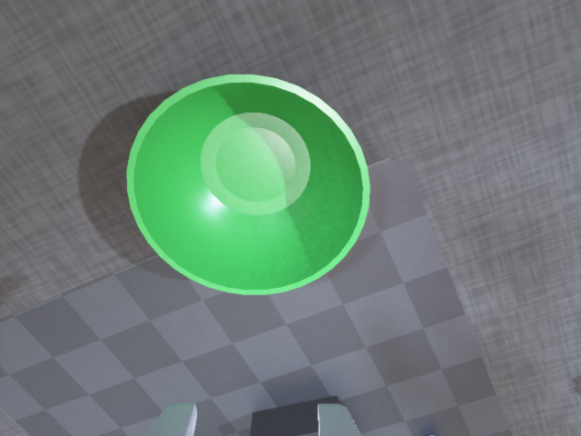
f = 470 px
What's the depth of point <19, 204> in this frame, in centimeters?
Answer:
25.6 centimetres or so.
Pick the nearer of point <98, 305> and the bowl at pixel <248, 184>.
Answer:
The bowl at pixel <248, 184>, I think.
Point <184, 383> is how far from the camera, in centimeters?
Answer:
31.8 centimetres from the camera.
